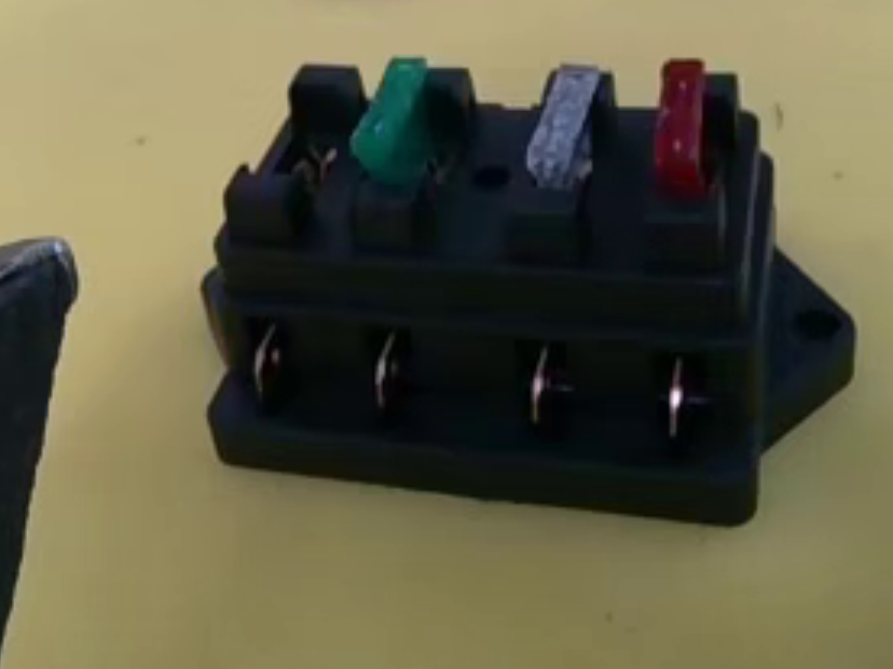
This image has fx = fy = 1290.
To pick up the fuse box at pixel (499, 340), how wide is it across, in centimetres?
5.0
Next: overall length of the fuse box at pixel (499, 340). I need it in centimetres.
7.6
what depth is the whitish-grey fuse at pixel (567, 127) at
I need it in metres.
0.145
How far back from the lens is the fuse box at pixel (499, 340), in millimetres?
146
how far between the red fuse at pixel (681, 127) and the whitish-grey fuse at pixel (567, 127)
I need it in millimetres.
13
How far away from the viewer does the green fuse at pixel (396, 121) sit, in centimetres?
14.9
